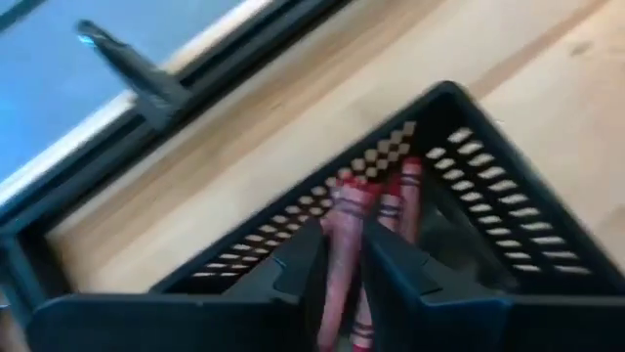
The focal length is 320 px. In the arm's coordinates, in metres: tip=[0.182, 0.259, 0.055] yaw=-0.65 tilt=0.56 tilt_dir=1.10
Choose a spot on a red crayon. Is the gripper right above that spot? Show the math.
Red crayon: at (343, 244)
Where the gripper would land: (346, 236)
Error right in the image ≈ -0.001 m
Error up in the image ≈ -0.005 m
Image right, in the arm's axes = (cos(yaw), sin(yaw)) = (cos(-0.65), sin(-0.65)) = (0.796, -0.605)
Image up, in the arm's axes = (-sin(yaw), cos(yaw)) = (0.605, 0.796)
Move = error right × image right + error up × image up = -0.001 × (0.796, -0.605) + (-0.005) × (0.605, 0.796) = (-0.004, -0.003) m
New position = tip + move = (0.182, 0.259) + (-0.004, -0.003) = (0.178, 0.256) m
Length of the move = √((-0.004)² + (-0.003)²) = 0.005 m
Lined up (within 0.02 m)? 0.005 < 0.02, so yes
